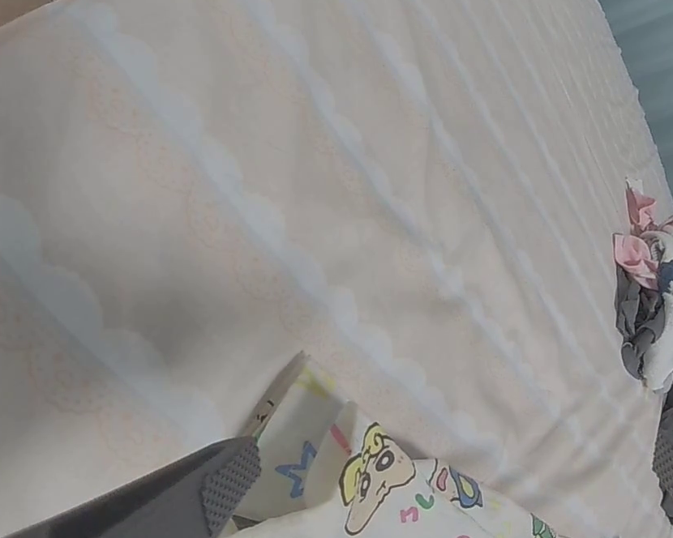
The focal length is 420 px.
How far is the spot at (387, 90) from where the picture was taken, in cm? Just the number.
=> 25.3
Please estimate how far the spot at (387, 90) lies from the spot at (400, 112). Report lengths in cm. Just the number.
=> 1.6
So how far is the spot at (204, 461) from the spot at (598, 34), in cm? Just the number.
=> 102.9
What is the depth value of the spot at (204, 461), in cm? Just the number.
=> 8.3
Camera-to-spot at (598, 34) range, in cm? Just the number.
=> 71.9
